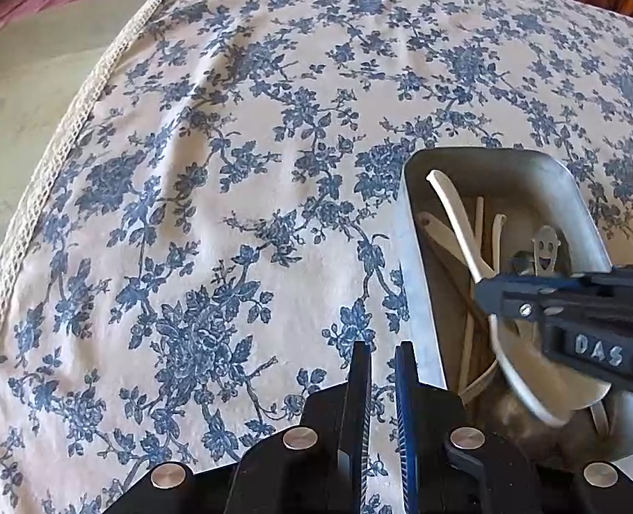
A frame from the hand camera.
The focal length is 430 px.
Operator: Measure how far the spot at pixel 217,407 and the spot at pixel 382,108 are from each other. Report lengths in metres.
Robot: About 0.285 metres
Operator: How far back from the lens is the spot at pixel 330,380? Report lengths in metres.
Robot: About 0.242 metres
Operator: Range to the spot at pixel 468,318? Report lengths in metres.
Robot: About 0.256 metres
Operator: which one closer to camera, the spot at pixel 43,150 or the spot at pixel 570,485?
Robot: The spot at pixel 570,485
